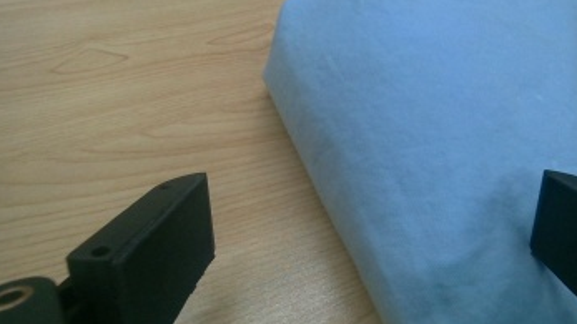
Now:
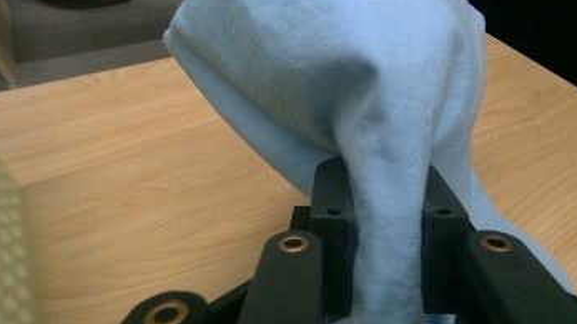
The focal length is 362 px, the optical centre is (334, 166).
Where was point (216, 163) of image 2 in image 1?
[212, 28]
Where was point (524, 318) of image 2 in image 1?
on the gripper
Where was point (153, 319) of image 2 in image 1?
on the gripper
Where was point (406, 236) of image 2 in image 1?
moved
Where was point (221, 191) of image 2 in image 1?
[215, 68]
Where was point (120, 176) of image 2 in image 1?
[53, 31]
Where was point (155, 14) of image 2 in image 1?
out of view
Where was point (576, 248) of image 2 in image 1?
out of view
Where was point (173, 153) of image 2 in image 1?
[145, 8]
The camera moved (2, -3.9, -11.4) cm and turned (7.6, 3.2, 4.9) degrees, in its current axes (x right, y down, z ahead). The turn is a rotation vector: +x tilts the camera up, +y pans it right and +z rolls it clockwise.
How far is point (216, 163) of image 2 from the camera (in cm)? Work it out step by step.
In image 1: (212, 28)
Lens distortion: small
Corrected for the turn = (212, 28) rotated by (-7.6, -3.2, -4.9) degrees = (185, 90)
Disparity in y = 90 - 163 = -73 px
Pixels from centre = 90 - 166 = -76 px
Depth = (focal length × move down - pixels from centre × move ahead) / disparity = (362 × (-3.9) - (-76) × (-11.4)) / (-73) = (-1411.8 - 866.4) / (-73) = -2278.2 / (-73) = 31.2 cm
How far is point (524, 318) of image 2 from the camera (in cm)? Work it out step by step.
In image 1: it moves with the camera, so can't triangulate
Estimated depth ≈ 5.3 cm
